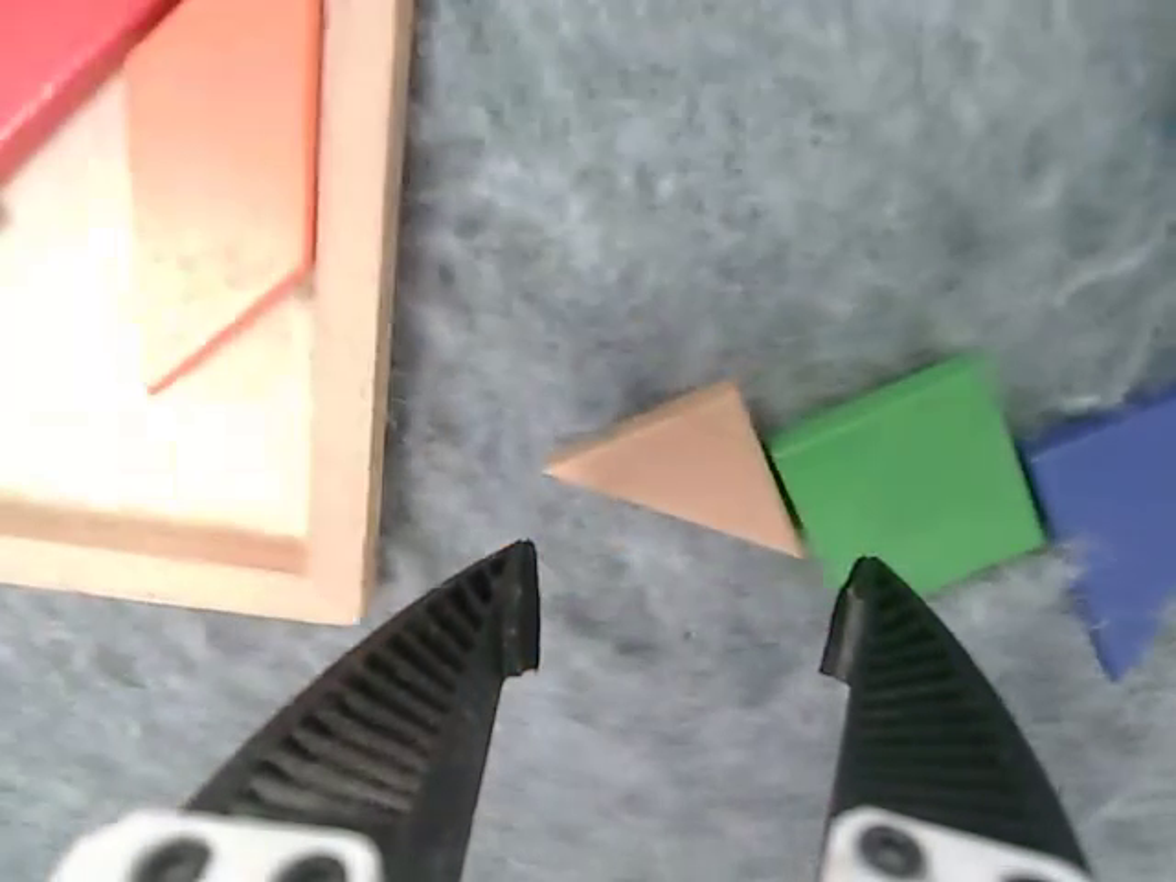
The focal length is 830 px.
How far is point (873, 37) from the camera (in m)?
0.118
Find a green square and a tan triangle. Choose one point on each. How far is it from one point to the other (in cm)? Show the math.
Green square: at (910, 476), depth ≈ 13.7 cm
Tan triangle: at (691, 469), depth ≈ 13.7 cm
Difference in the image plane ≈ 3.6 cm
Depth difference = 13.7 - 13.7 = 0.0 cm
Straight-line distance = √(difference in the image plane² + depth difference²) = √(3.6² + 0.0²) = 3.6 cm
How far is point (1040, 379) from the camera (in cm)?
13.8
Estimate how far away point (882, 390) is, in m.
0.136
